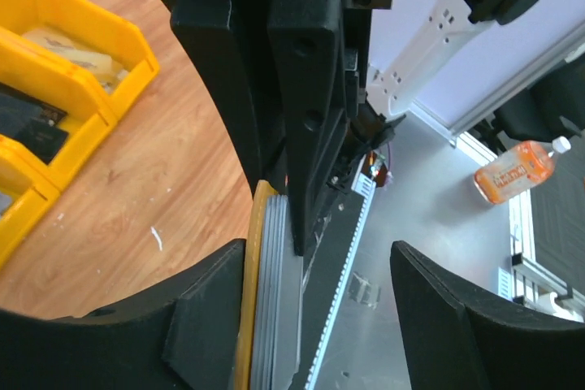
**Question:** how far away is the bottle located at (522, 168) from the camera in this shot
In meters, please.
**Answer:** 0.754

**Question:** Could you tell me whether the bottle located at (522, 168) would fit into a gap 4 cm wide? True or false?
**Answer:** false

